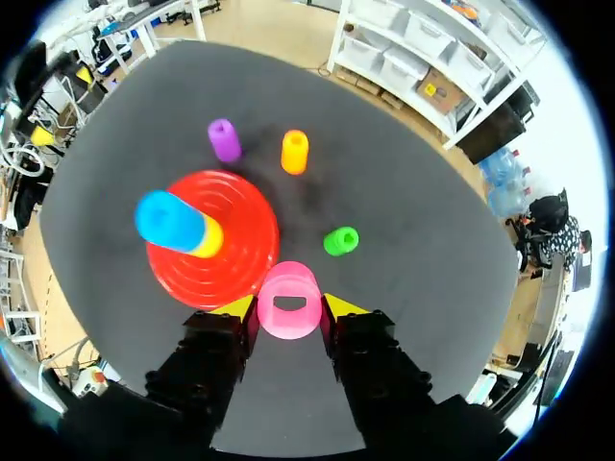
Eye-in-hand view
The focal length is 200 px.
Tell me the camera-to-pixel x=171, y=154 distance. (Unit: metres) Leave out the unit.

0.257

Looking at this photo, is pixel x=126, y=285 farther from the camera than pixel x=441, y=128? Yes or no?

No

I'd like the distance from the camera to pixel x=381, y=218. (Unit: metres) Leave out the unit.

0.260

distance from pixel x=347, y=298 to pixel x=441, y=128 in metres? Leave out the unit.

1.480

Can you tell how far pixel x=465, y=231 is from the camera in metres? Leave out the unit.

0.268

